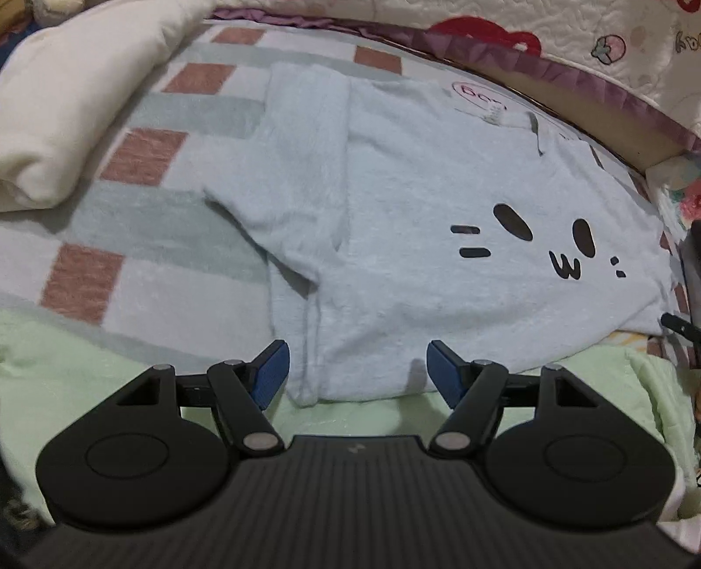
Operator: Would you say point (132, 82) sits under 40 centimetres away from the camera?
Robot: yes
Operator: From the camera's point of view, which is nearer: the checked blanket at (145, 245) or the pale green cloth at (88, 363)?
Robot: pale green cloth
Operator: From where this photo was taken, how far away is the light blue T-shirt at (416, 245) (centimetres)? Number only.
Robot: 23.3
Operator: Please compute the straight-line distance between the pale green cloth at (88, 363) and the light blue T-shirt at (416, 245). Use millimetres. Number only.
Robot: 237
